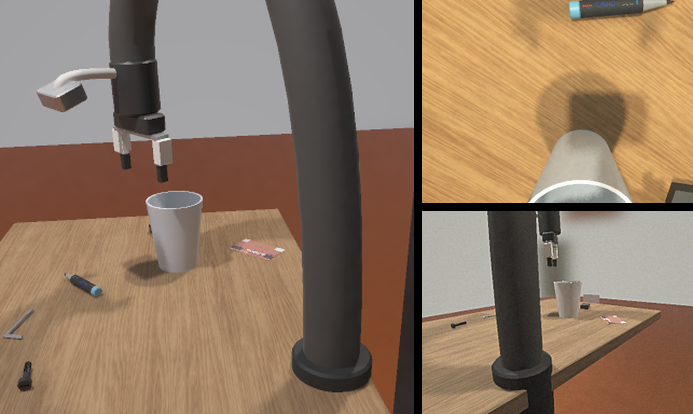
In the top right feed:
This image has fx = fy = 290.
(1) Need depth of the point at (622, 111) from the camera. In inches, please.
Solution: Close to 11.8 in.
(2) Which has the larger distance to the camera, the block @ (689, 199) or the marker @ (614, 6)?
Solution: The block is farther.
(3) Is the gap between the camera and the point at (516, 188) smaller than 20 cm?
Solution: No.
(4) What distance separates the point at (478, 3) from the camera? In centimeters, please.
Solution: 27.9 cm from the camera.
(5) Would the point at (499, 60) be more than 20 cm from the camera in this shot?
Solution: Yes.
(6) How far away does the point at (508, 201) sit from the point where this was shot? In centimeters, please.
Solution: Close to 34.9 cm.
